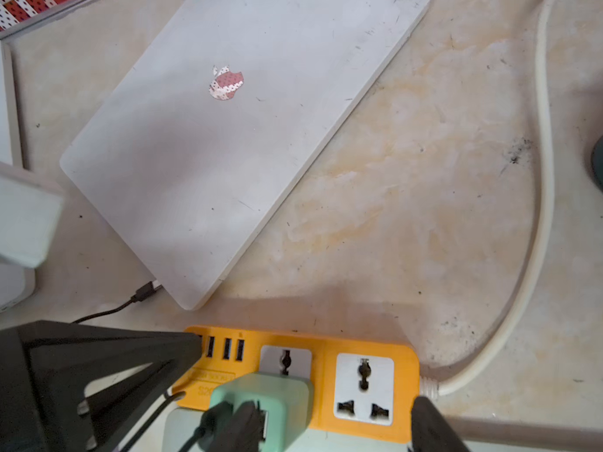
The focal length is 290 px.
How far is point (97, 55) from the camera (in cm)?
32.3
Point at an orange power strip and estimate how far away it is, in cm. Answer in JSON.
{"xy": [322, 363], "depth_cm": 17.8}
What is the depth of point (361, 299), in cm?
21.1
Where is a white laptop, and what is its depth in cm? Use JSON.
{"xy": [227, 158], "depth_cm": 24.2}
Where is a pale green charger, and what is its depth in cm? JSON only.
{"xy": [272, 394], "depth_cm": 13.9}
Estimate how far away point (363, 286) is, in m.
0.213
